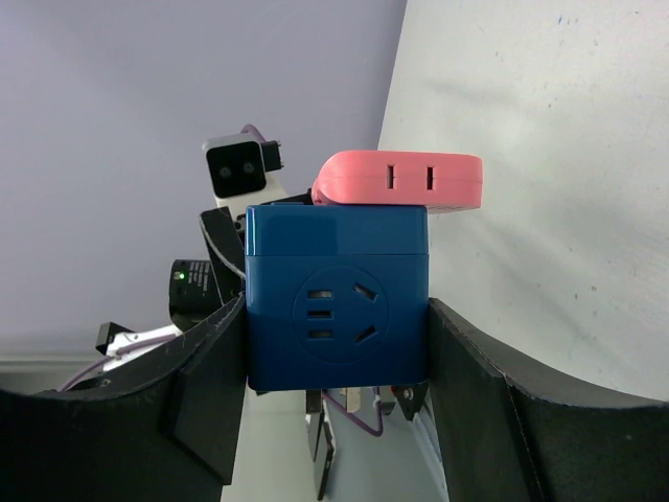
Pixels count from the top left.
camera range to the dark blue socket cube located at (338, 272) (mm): 126
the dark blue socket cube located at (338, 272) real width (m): 0.06
